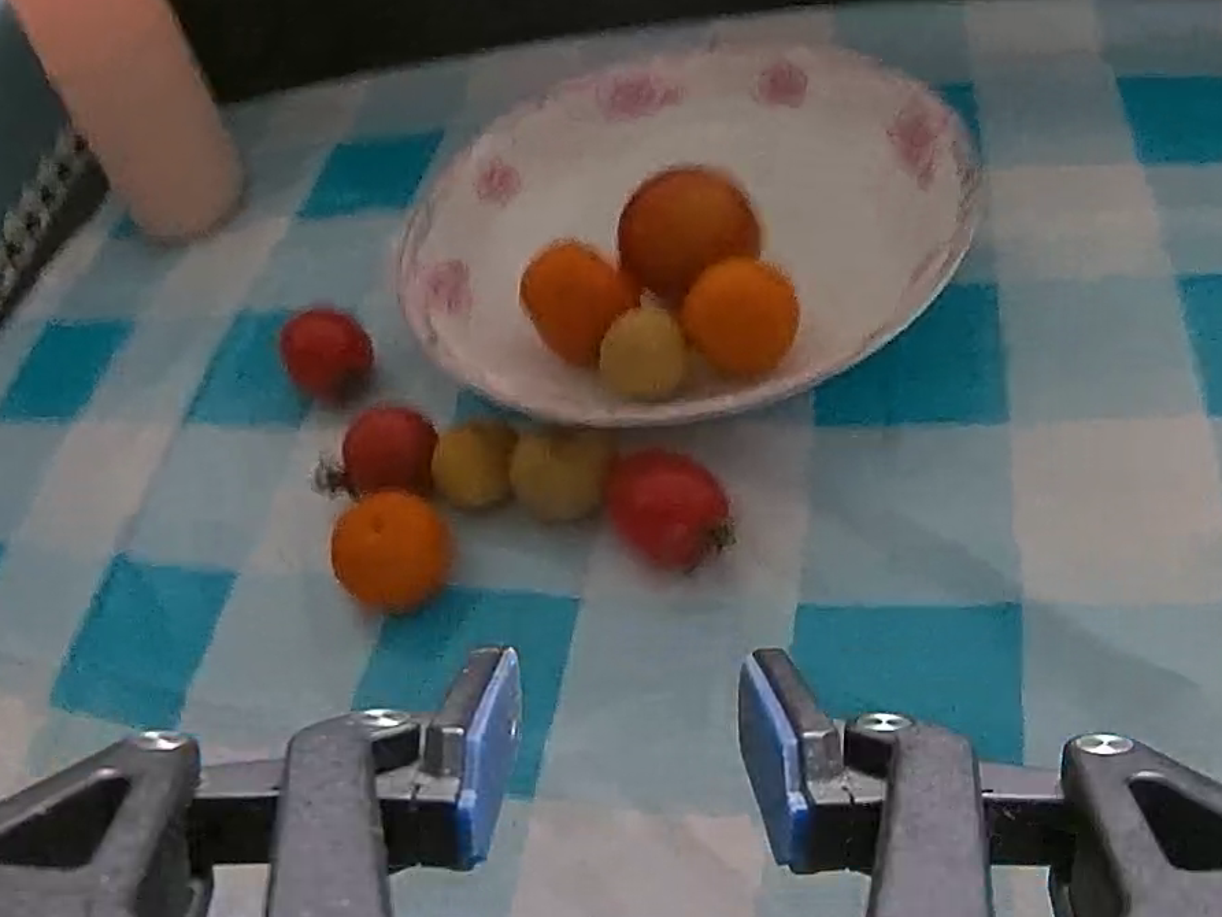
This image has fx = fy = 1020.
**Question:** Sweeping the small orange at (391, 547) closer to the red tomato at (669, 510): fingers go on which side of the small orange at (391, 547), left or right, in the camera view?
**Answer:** left

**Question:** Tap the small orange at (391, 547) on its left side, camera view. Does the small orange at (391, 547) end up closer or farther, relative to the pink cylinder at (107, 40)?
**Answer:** farther

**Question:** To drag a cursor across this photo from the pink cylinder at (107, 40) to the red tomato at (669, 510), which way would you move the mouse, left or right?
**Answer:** right

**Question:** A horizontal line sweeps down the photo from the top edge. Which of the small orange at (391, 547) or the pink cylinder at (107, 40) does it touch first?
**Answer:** the pink cylinder

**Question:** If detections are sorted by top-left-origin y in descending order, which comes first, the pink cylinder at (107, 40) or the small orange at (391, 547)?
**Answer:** the small orange

